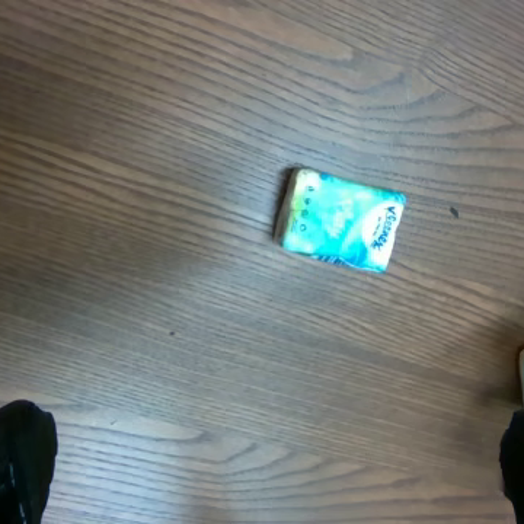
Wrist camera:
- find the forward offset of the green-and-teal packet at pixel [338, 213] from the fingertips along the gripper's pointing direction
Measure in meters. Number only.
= 0.211
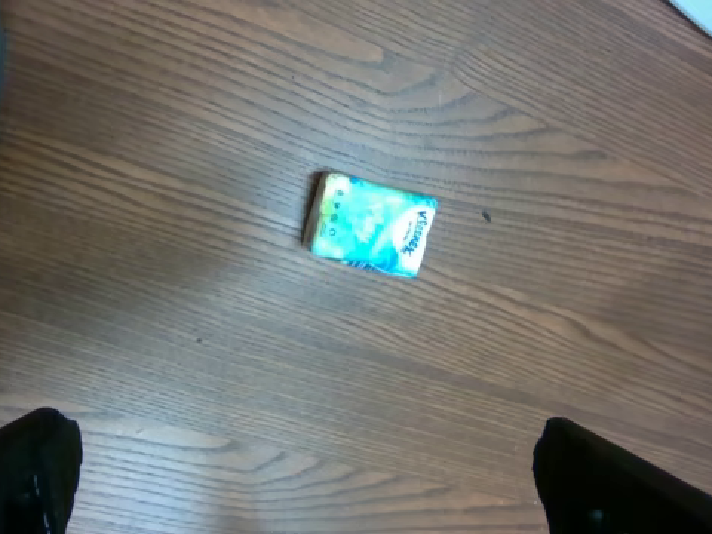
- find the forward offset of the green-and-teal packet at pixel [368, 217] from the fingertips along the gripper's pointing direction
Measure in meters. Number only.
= 0.211
